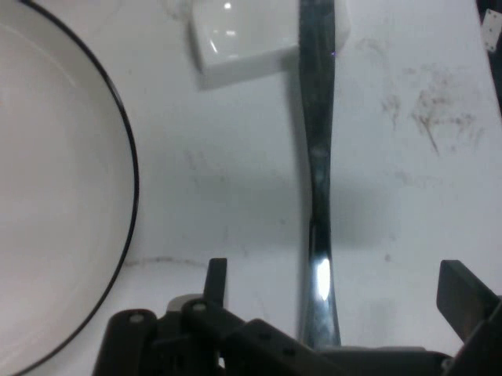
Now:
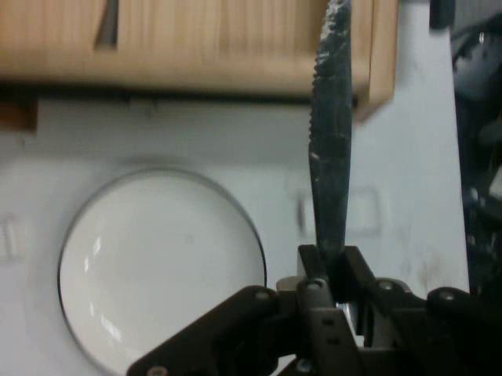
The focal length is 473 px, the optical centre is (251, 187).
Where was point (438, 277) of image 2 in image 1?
[446, 113]
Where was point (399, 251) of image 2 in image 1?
[376, 78]
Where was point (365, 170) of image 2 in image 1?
out of view
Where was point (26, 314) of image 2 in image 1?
out of view
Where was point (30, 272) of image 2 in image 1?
out of view
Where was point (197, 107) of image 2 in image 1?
out of view
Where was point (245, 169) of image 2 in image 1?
out of view
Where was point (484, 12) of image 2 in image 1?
out of view
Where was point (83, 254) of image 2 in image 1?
out of view
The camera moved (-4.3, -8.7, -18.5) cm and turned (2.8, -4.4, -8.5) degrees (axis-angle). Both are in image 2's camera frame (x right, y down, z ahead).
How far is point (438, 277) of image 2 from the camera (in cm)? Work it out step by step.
Match in image 1: (446, 113)
Lens distortion: small
Corrected for the turn = (446, 113) rotated by (-2.8, 4.4, 8.5) degrees = (496, 167)
Disparity in y = 167 - 277 = -110 px
Pixels from centre = 167 - 187 = -20 px
Depth = (focal length × move down - pixels from centre × move ahead) / disparity = (473 × (-8.7) - (-20) × (-18.5)) / (-110) = (-4115.1 - 370) / (-110) = -4485.1 / (-110) = 40.8 cm
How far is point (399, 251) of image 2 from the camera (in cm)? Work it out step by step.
Match in image 1: (376, 78)
Lens distortion: small
Corrected for the turn = (376, 78) rotated by (-2.8, 4.4, 8.5) degrees = (428, 122)
Disparity in y = 122 - 251 = -129 px
Pixels from centre = 122 - 187 = -65 px
Depth = (focal length × move down - pixels from centre × move ahead) / disparity = (473 × (-8.7) - (-65) × (-18.5)) / (-129) = (-4115.1 - 1202.5) / (-129) = -5317.6 / (-129) = 41.2 cm
